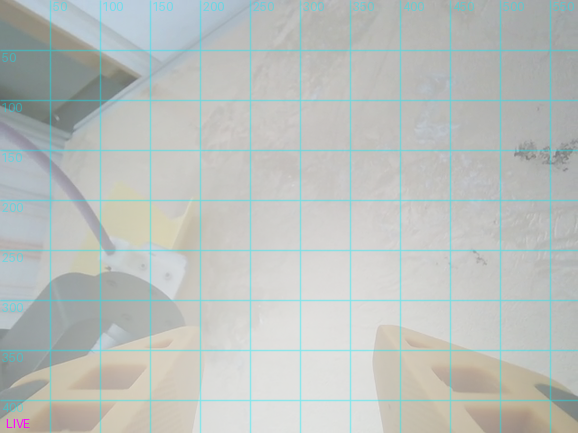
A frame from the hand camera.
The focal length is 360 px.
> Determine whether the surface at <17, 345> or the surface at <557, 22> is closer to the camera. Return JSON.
{"answer": "surface at <17, 345>"}
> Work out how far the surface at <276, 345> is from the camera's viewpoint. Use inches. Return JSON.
{"answer_in": 11.7}
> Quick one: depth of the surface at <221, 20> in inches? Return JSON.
{"answer_in": 20.5}
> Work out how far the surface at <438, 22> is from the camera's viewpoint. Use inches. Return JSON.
{"answer_in": 11.0}
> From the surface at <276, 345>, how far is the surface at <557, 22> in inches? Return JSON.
{"answer_in": 12.0}
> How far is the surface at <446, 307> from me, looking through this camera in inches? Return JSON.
{"answer_in": 8.9}
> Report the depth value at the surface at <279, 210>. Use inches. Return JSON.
{"answer_in": 13.1}
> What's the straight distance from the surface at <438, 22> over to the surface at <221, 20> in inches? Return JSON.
{"answer_in": 13.8}
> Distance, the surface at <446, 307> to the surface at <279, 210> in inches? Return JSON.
{"answer_in": 6.5}
